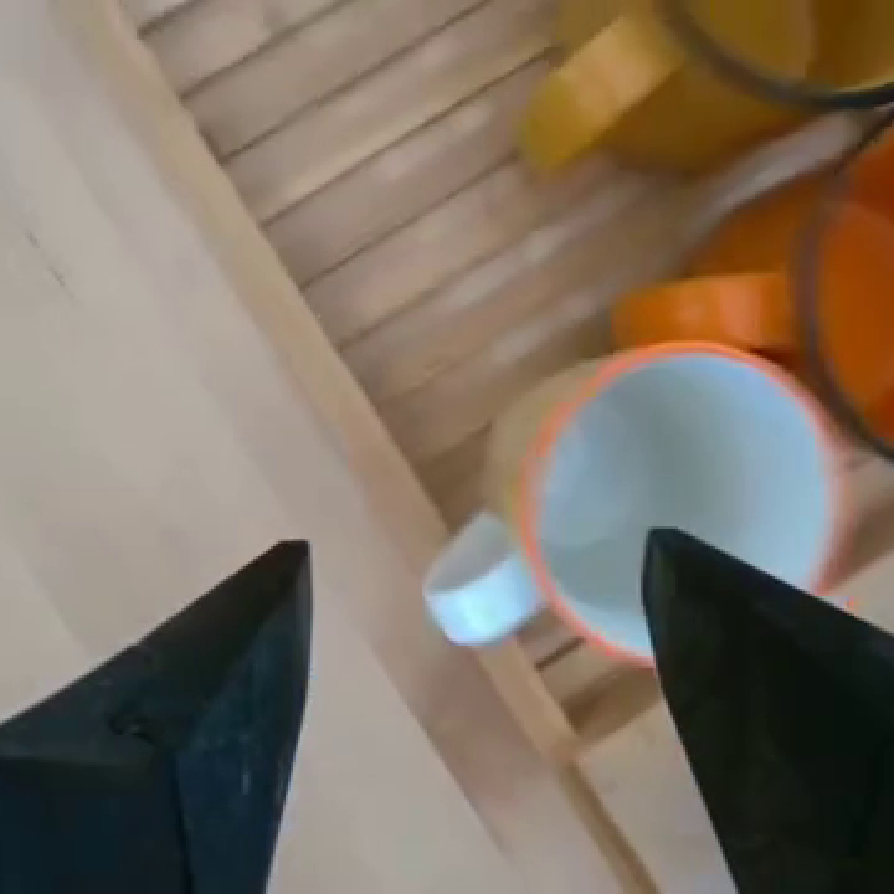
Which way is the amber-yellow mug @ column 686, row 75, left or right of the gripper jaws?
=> Right, I think.
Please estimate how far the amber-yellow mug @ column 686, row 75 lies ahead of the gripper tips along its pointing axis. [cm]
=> The amber-yellow mug @ column 686, row 75: 14.6 centimetres.
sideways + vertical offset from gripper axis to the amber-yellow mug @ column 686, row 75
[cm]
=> Go 6.9 centimetres to the right and 7.5 centimetres up.
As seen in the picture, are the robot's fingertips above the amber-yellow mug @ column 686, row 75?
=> No.
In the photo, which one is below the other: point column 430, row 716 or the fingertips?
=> In the photo, point column 430, row 716 is below the fingertips.
